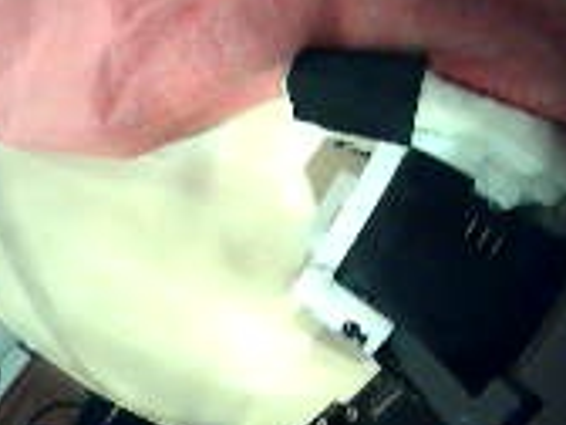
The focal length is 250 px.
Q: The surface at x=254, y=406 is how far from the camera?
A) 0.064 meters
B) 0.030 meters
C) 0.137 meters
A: C
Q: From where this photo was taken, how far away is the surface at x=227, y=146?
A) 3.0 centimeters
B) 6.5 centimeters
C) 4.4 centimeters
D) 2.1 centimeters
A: B
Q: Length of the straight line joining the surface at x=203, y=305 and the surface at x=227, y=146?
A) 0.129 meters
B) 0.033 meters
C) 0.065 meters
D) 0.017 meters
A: C
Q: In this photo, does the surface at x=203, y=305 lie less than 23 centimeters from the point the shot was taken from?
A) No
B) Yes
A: B
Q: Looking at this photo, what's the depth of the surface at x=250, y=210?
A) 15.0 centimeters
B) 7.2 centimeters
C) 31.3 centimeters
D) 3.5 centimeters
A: B
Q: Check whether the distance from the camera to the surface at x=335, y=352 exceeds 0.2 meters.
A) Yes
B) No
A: B
